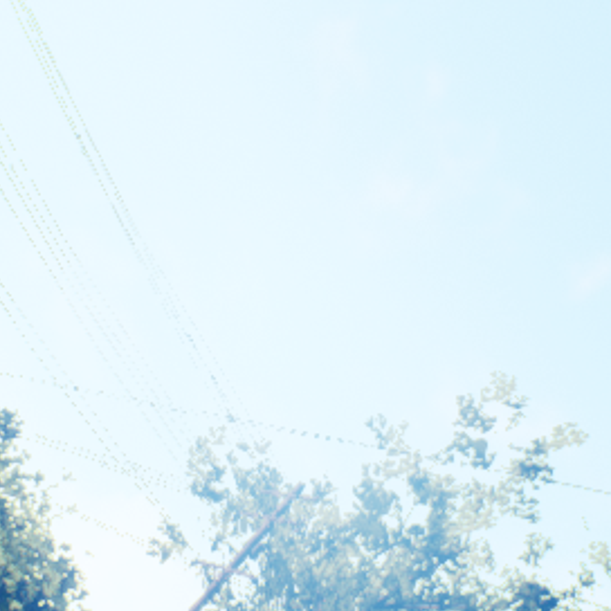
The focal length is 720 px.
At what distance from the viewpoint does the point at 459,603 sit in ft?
83.4

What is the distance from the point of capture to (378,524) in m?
20.1

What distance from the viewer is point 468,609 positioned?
23.7 meters

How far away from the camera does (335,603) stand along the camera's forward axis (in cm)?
2100
